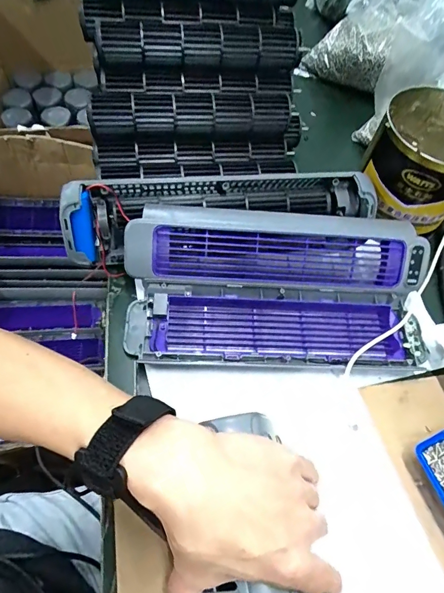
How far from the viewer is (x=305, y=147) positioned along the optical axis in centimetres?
59.2

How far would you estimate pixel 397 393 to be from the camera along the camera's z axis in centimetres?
37.6

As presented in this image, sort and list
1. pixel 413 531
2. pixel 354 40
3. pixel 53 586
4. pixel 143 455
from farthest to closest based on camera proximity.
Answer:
pixel 354 40 → pixel 53 586 → pixel 413 531 → pixel 143 455

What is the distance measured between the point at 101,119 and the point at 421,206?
348 millimetres

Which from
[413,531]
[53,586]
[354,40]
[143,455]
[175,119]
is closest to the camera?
[143,455]

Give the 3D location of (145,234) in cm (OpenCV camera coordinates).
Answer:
(-7.2, -5.8, 36.9)

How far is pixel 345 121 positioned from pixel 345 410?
467 millimetres

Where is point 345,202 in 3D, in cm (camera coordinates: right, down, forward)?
(13.1, -10.0, 41.9)

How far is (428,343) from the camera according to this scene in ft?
1.344

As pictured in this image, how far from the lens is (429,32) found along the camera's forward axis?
0.444 m

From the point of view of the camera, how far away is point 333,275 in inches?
15.62

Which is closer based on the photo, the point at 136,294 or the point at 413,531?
the point at 413,531

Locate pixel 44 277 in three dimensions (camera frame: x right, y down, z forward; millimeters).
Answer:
(-346, -37, 770)

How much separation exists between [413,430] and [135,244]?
30.8cm

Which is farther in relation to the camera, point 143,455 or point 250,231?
point 250,231

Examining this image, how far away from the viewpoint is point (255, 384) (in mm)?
373

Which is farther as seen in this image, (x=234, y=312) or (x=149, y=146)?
(x=149, y=146)

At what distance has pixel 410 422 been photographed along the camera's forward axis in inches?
14.35

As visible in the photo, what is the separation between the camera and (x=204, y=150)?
1.463 feet

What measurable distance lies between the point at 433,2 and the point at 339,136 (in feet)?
0.695

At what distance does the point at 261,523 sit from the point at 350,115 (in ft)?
1.986

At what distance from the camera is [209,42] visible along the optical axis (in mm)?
437

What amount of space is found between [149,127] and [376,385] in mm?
356
